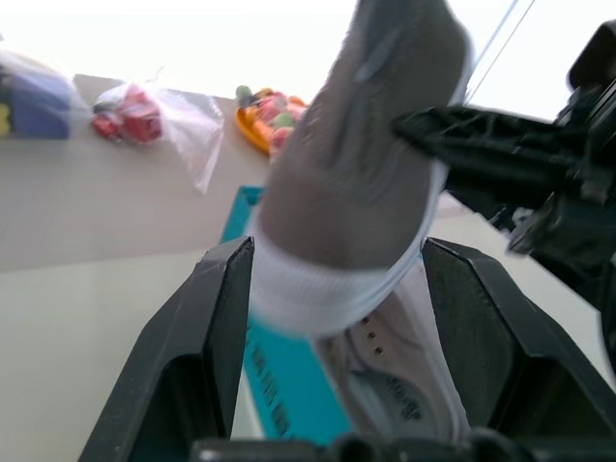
farther from viewpoint the spot at (418,42) vs the spot at (414,420): the spot at (414,420)
the spot at (358,237) to the spot at (418,42) dist: 3.3 inches
deeper object, the spot at (594,56) vs the spot at (346,182): the spot at (594,56)
the spot at (198,193) observed depth: 16.1 inches
the spot at (448,283) camera range: 3.5 inches
the spot at (358,237) camera range: 5.6 inches
